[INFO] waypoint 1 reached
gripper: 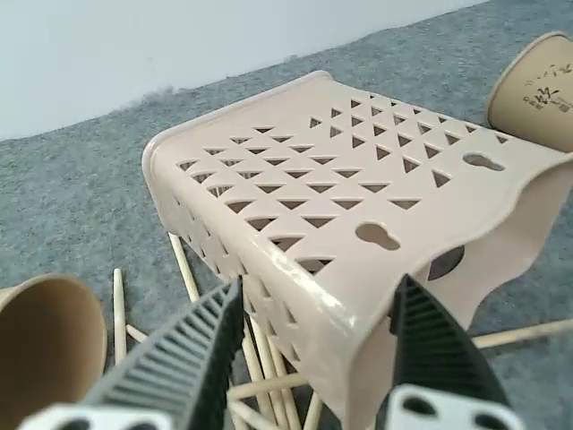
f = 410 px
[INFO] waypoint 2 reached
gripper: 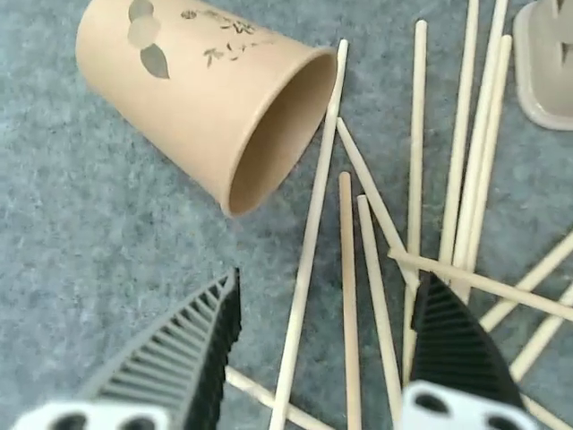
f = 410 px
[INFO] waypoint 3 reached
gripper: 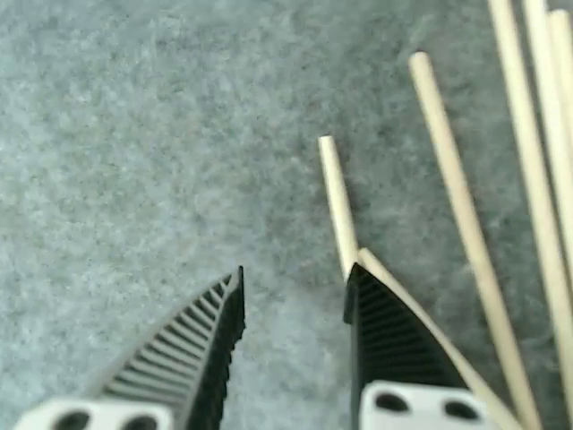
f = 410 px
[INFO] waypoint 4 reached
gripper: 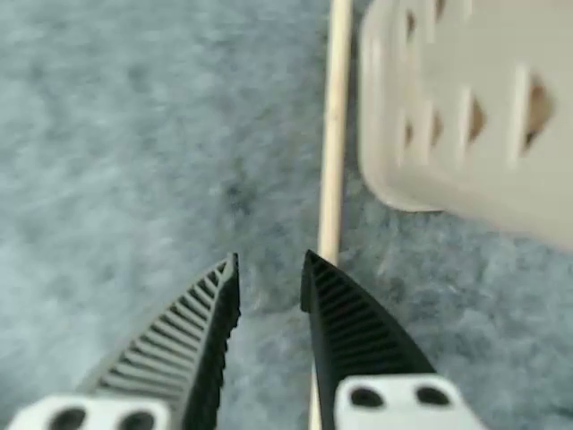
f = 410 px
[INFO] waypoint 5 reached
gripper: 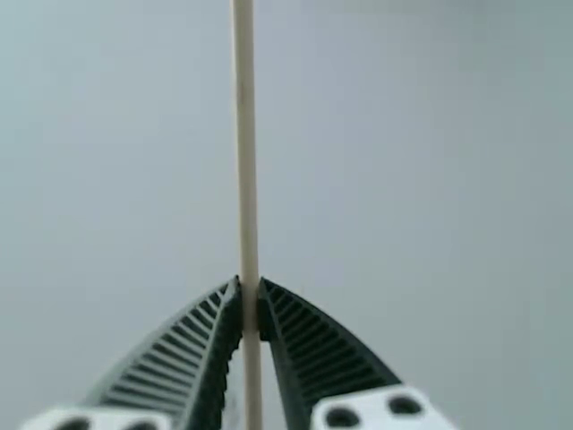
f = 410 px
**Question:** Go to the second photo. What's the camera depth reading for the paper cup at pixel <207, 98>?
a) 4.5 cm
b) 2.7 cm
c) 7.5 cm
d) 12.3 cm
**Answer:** d

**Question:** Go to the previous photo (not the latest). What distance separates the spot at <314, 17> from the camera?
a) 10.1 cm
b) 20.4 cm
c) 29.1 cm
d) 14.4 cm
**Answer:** d

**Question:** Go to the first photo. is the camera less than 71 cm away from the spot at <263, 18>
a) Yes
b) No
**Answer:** a

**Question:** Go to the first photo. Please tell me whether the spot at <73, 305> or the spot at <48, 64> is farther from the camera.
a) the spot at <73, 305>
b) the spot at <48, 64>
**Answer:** b

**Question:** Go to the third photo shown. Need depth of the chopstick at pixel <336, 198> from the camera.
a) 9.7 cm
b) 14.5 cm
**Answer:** b

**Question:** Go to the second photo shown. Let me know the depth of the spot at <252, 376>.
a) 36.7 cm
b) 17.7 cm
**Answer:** b

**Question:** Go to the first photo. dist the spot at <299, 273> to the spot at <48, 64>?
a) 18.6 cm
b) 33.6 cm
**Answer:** b

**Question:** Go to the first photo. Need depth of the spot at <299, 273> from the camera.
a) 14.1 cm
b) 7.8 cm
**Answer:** a

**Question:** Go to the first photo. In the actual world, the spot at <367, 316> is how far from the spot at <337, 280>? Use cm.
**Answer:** 1.6 cm.

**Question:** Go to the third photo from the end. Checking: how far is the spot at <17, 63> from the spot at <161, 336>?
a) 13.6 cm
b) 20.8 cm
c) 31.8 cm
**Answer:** a

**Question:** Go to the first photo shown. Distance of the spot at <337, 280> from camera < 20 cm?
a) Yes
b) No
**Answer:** a

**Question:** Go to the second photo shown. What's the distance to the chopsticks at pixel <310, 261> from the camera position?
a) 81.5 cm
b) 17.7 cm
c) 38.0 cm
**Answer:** b

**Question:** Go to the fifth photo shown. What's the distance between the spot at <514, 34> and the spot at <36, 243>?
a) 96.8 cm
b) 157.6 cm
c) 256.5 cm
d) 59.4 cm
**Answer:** d

